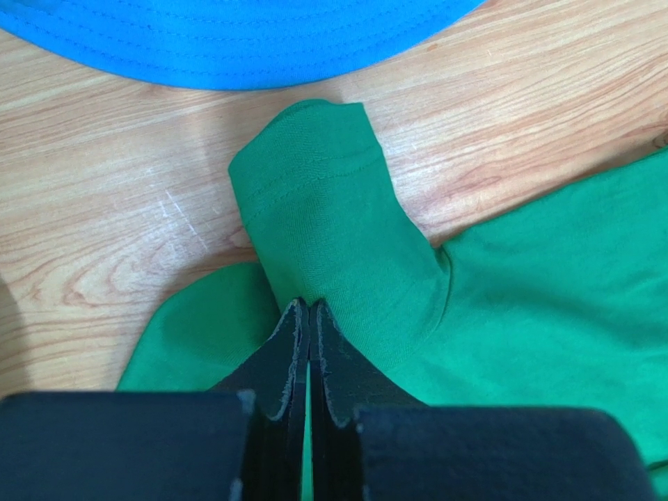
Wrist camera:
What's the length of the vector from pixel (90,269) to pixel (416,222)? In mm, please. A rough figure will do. about 148 mm
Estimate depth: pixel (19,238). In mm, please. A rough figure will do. about 182 mm
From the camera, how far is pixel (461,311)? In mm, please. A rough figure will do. about 224 mm
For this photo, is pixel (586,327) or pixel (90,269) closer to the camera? pixel (90,269)
